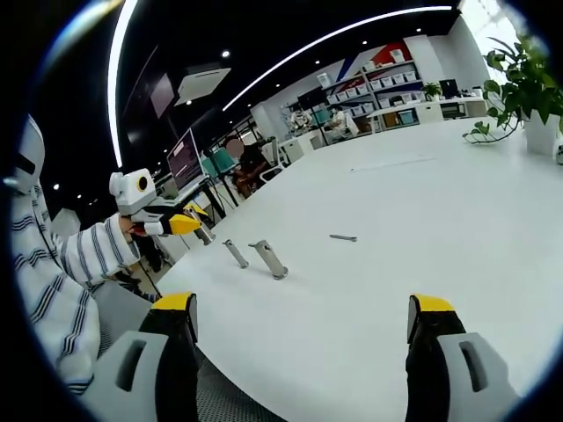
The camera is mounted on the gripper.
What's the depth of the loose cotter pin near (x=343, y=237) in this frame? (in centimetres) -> 29.3 cm
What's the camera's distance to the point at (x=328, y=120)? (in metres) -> 3.852 m
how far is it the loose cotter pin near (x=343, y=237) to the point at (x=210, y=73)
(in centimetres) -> 316.4 cm
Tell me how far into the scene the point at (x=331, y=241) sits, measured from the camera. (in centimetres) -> 30.2 cm
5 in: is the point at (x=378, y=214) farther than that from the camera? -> Yes
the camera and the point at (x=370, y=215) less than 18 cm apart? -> No
